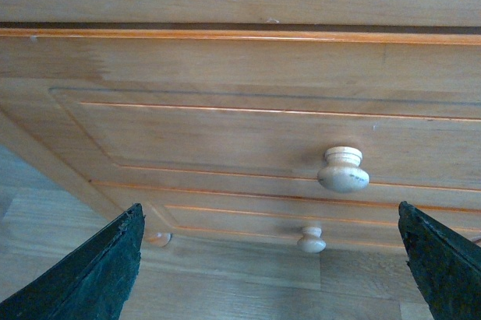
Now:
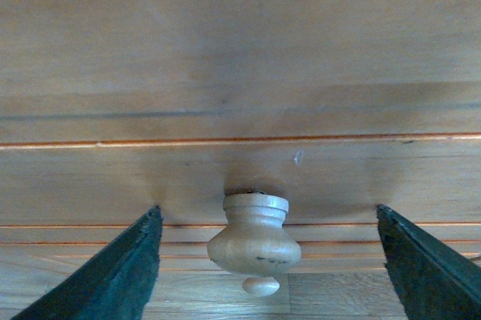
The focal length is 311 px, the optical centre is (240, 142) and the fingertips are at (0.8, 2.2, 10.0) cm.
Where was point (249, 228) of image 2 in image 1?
[343, 163]
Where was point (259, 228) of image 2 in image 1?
[349, 163]
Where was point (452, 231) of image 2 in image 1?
[460, 198]
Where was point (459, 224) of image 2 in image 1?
[462, 190]
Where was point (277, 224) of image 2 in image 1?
[357, 164]
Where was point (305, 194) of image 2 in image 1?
[372, 151]
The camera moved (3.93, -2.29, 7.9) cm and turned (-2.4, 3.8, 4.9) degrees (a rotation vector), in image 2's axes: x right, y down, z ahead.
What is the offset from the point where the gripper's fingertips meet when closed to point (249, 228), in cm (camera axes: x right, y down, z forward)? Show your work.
Same point in image 1: (343, 163)
Lens distortion: small
Corrected for the turn = (343, 163) rotated by (2.4, -3.8, -4.9) degrees = (321, 142)
Parallax in y = 142 - 228 = -86 px
Pixels from centre = 142 - 142 = 0 px
Depth = (focal length * move down - pixels from centre * move ahead) / parallax = (311 * (-2.29) - 0 * 7.9) / (-86) = (-712.19 - 0) / (-86) = -712.19 / (-86) = 8.3 cm
Right of the camera = (x - centre x) * depth / focal length = (249 - 240) * 8.3 / 311 = 0.2 cm
Down from the camera = (y - centre y) * depth / focal length = (228 - 142) * 8.3 / 311 = 2.3 cm
From the fingertips = (right, down, depth) - fingertips = (0.2, 2.3, 8.3) - (0.8, 2.2, 10.0) = (-0.6, 0.1, -1.7) cm
Between the fingers? yes
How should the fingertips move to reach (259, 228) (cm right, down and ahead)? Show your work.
Same point in image 1: (349, 163)
Lens distortion: small
Corrected for the turn = (349, 163) rotated by (2.4, -3.8, -4.9) degrees = (327, 141)
Parallax in y = 141 - 228 = -87 px
Pixels from centre = 141 - 142 = -1 px
Depth = (focal length * move down - pixels from centre * move ahead) / parallax = (311 * (-2.29) - (-1) * 7.9) / (-87) = (-712.19 - (-7.9)) / (-87) = -704.29 / (-87) = 8.1 cm
Right of the camera = (x - centre x) * depth / focal length = (259 - 240) * 8.1 / 311 = 0.5 cm
Down from the camera = (y - centre y) * depth / focal length = (228 - 142) * 8.1 / 311 = 2.2 cm
From the fingertips = (right, down, depth) - fingertips = (0.5, 2.2, 8.1) - (0.8, 2.2, 10.0) = (-0.3, 0.0, -1.9) cm
Between the fingers? yes
